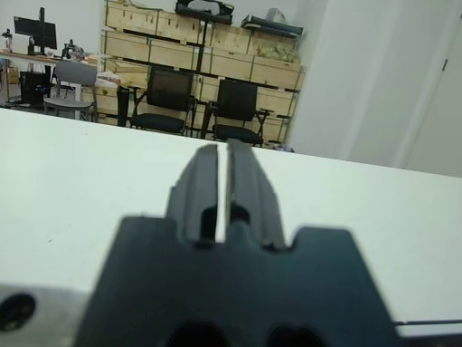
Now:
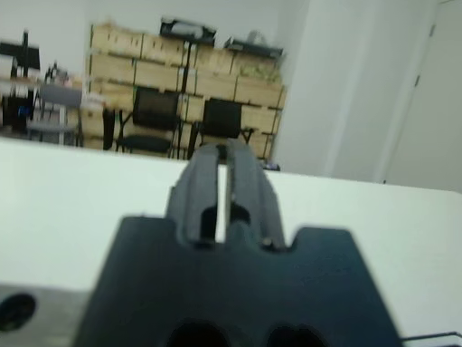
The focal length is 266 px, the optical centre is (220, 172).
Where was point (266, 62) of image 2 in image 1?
[285, 42]
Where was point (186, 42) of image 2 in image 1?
[202, 19]
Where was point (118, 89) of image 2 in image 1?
[133, 67]
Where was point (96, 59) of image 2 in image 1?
[111, 36]
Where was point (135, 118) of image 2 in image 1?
[149, 97]
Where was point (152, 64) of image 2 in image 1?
[167, 42]
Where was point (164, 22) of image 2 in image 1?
out of view
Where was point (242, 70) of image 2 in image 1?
[260, 49]
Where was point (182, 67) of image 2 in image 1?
[197, 45]
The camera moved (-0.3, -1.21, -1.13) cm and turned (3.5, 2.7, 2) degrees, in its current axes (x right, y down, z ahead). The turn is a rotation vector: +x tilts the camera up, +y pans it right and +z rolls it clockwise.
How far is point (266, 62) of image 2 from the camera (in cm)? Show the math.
Match in image 1: (285, 42)
Lens distortion: small
With the camera's turn undone = (285, 42) rotated by (-3.5, -2.7, -2) degrees = (266, 61)
Shift in y = 61 - 62 = -1 px, too small to triangulate
Depth by eye ~ 301.5 cm
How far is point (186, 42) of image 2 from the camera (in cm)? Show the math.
Match in image 1: (202, 19)
Lens distortion: small
With the camera's turn undone = (202, 19) rotated by (-3.5, -2.7, -2) degrees = (185, 40)
Shift in y = 40 - 42 = -2 px, too small to triangulate
Depth by eye ~ 287.1 cm
